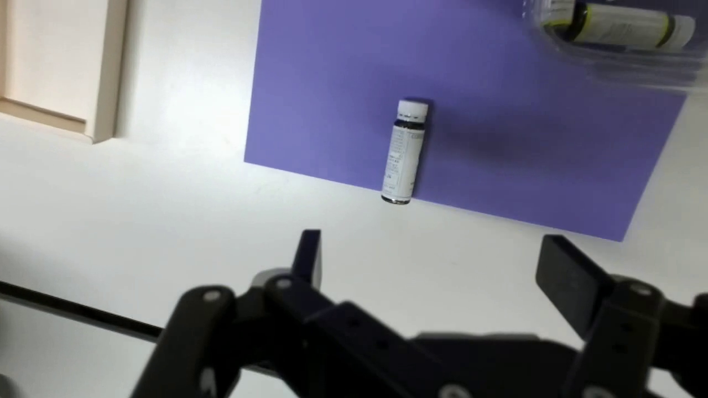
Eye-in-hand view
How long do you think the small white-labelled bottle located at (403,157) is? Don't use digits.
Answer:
Eight centimetres.
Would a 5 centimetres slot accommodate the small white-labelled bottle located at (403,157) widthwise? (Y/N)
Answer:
Y.
